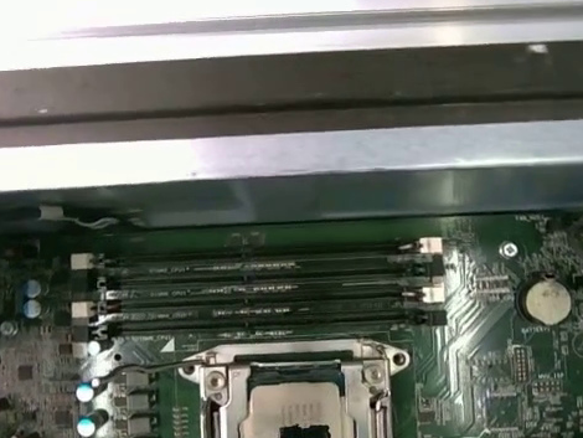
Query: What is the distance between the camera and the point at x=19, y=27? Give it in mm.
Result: around 255 millimetres
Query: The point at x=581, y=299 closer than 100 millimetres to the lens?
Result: no
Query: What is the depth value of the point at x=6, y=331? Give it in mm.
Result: around 213 millimetres
